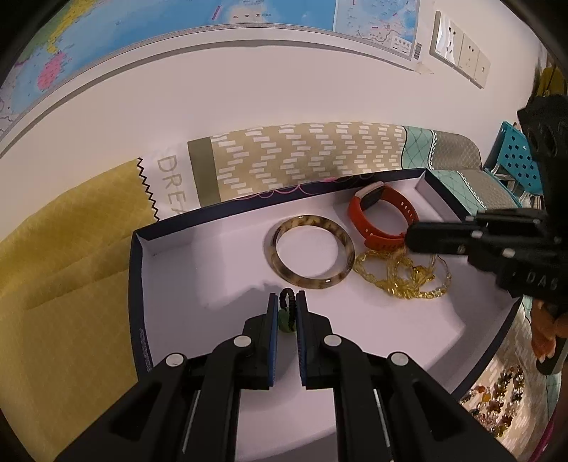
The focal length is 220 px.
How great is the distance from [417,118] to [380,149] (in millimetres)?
112

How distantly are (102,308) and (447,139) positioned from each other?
561 millimetres

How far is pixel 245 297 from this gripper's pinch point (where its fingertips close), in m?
0.026

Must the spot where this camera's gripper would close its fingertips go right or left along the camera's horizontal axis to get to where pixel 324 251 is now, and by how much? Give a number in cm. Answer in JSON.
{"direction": "right", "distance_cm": 3.0}

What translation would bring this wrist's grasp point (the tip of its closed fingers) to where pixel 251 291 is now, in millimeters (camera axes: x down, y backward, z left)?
(-5, -9, 22)

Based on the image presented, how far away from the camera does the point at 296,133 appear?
0.680ft

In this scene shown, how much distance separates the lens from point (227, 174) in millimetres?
206

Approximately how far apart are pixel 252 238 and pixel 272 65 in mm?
168

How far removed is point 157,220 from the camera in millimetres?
199

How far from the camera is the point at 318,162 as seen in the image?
0.789 feet

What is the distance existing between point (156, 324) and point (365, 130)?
0.960 ft

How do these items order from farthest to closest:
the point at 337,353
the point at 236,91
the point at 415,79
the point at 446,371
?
the point at 415,79, the point at 236,91, the point at 446,371, the point at 337,353

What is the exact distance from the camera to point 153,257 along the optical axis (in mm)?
143

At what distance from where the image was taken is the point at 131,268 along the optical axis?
113 millimetres

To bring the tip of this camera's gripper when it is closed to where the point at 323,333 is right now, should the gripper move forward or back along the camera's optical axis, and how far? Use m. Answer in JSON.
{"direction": "back", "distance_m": 0.044}

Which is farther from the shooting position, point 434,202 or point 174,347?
point 434,202

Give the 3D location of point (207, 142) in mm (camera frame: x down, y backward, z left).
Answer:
(-98, -181, 73)

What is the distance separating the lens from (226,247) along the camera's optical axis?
155 mm

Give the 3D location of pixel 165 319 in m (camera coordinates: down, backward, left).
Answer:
(0.048, -0.121, 0.078)

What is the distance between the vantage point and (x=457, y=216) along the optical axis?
18.2cm

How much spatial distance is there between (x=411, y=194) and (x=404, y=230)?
0.209ft

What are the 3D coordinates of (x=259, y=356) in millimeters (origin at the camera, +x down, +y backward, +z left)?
(42, -74, 10)

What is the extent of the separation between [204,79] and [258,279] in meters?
0.181

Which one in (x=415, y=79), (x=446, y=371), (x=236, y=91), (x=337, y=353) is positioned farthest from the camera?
(x=415, y=79)

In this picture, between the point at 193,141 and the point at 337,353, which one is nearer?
the point at 337,353

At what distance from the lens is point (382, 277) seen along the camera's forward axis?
5.92 inches
